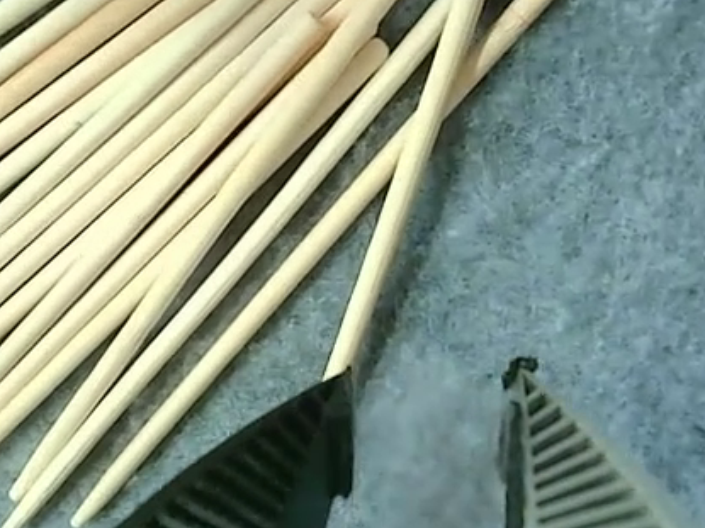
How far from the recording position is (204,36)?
16.1cm

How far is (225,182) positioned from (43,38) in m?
0.051

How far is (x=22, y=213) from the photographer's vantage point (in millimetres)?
184

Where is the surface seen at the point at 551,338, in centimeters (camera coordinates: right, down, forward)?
(4.3, 1.6, 16.2)

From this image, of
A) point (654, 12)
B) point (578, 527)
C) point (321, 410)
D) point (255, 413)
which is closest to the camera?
point (578, 527)

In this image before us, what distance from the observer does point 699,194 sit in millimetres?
149

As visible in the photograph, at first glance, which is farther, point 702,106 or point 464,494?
point 464,494

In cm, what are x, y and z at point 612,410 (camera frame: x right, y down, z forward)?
(5.5, 3.1, 16.1)

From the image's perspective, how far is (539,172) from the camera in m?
0.157

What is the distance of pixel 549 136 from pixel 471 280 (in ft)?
0.113

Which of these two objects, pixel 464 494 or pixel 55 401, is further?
pixel 55 401

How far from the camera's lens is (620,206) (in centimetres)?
15.3

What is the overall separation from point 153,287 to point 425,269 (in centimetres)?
6.4

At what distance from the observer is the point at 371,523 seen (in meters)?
0.186

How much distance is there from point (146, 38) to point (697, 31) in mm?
111

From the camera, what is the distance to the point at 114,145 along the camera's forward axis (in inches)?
6.84

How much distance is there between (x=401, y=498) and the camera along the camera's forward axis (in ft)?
0.598
